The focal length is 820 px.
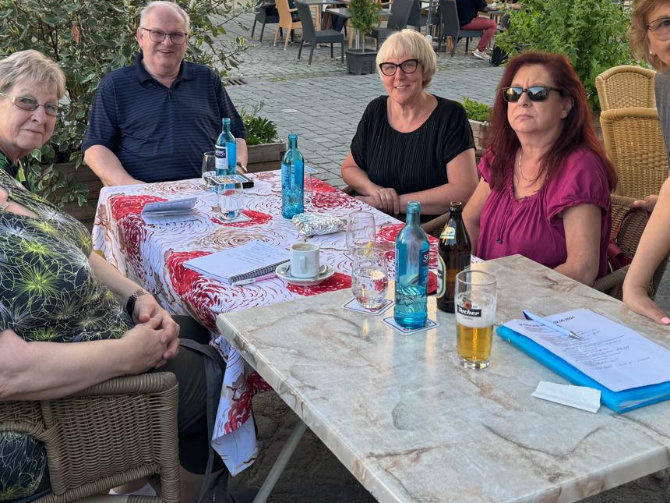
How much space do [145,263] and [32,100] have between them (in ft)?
2.33

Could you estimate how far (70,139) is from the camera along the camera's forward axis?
15.5 ft

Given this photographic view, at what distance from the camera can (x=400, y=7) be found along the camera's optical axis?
38.2 feet

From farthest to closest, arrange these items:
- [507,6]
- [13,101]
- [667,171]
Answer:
[507,6] → [667,171] → [13,101]

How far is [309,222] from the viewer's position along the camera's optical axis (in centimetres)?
280

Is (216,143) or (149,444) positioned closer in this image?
(149,444)

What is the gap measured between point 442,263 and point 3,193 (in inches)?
48.0

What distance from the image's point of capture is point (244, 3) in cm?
1584

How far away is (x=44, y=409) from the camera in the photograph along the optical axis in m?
1.96

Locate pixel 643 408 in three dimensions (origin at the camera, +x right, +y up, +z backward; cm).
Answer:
(62, -31, -167)

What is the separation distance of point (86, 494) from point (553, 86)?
5.95 feet

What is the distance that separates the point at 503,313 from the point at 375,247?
382 millimetres

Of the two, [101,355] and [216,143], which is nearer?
[101,355]

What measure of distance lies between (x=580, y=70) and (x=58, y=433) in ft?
14.3

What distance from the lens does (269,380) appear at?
72.2 inches

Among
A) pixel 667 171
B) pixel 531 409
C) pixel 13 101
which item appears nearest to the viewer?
pixel 531 409

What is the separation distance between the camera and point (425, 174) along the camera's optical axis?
11.6ft

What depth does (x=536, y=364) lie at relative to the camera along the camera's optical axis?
6.04ft

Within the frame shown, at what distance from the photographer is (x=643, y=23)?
87.0 inches

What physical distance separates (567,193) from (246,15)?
13.5 m

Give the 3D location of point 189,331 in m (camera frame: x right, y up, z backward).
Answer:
(-0.44, -0.24, -2.53)

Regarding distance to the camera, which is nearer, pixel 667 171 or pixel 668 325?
pixel 668 325

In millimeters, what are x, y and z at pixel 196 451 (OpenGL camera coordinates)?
(-391, -560, -2385)
